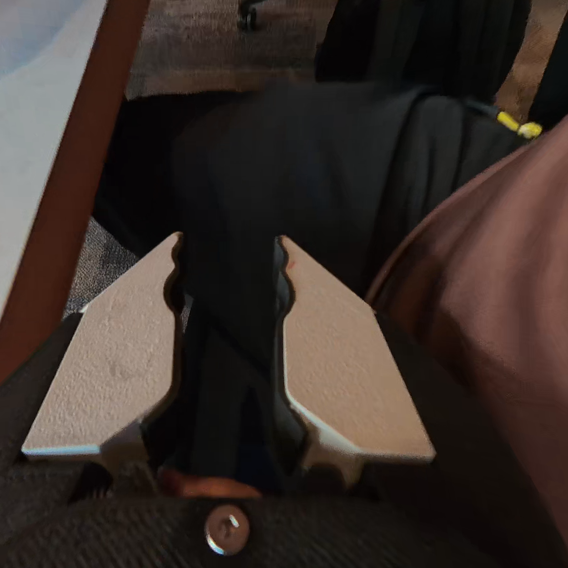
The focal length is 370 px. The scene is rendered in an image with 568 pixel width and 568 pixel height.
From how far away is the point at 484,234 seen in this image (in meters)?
0.136

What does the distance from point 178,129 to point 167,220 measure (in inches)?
2.48

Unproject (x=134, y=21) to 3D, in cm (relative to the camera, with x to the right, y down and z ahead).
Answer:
(-8.2, -14.2, 18.2)

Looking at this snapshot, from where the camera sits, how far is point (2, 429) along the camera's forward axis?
0.197ft

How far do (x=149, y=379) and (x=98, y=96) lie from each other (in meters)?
0.144

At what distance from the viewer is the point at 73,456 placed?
59 mm

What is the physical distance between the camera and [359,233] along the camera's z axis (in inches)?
8.29

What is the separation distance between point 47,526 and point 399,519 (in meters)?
0.049

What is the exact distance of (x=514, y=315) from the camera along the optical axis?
0.111m

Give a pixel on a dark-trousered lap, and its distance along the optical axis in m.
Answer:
[291,177], 0.220 m

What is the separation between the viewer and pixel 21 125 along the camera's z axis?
0.132m

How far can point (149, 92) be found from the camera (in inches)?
39.79

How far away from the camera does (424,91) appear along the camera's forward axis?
0.253 metres

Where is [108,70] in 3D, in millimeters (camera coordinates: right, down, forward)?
(-84, -101, 159)

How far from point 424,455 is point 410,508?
0.033 feet
